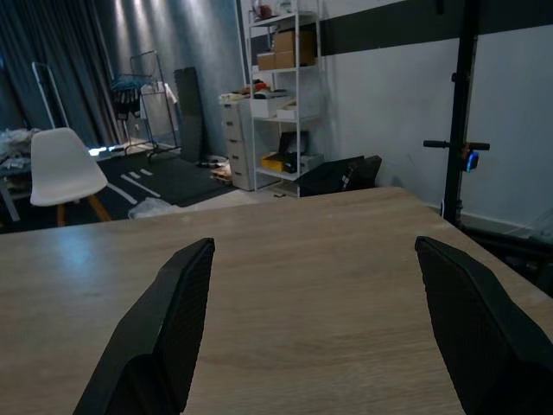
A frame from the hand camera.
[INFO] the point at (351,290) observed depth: 40 cm
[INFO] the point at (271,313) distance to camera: 37 cm
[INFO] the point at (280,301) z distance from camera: 39 cm
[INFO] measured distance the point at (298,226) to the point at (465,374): 48 cm
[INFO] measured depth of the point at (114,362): 6 cm
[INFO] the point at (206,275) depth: 10 cm
